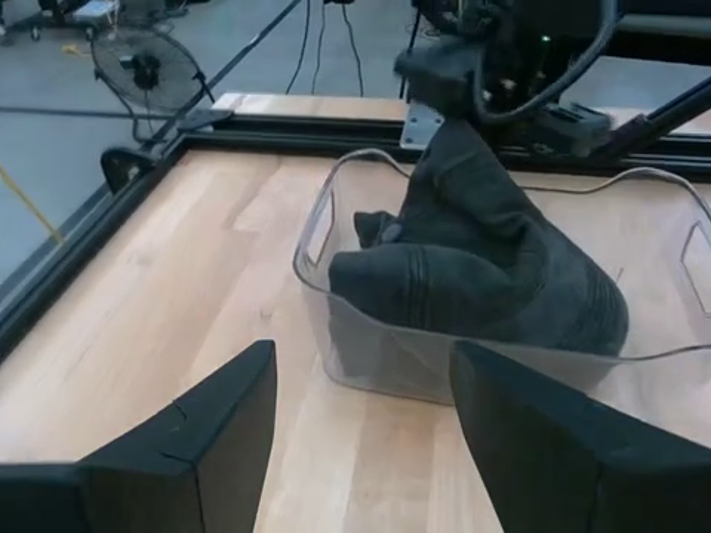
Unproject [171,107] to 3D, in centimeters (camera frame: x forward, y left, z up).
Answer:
(253.4, 101.0, 86.8)

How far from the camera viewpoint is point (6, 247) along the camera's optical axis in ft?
6.145

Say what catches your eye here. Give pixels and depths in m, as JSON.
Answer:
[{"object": "dark hat", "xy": [488, 273], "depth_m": 0.294}]

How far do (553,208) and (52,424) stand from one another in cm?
49.7

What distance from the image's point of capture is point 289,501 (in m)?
0.293

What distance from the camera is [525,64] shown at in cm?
33.4

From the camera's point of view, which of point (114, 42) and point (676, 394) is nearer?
point (676, 394)

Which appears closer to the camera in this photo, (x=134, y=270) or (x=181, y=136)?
(x=134, y=270)

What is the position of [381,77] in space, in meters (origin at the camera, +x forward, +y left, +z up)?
(2.845, -0.143, 1.109)

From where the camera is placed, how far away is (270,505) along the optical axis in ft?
0.954

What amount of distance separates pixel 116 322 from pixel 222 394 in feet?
1.248

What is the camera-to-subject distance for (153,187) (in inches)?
21.88

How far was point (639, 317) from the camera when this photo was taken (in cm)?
40.3

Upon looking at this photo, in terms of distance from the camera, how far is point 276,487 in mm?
299

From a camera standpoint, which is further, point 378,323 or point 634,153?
point 634,153

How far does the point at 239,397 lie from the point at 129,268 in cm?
43.3

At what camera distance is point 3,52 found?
3.780 meters

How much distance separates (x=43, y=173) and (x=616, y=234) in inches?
103.86
